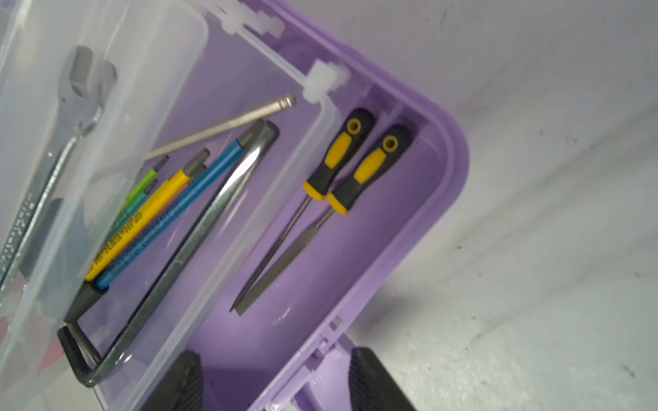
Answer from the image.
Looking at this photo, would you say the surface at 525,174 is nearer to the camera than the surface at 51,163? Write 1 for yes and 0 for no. 0
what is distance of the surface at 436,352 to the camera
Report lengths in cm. 21.3
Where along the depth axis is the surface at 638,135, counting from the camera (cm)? 17.6
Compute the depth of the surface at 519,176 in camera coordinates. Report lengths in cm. 19.2
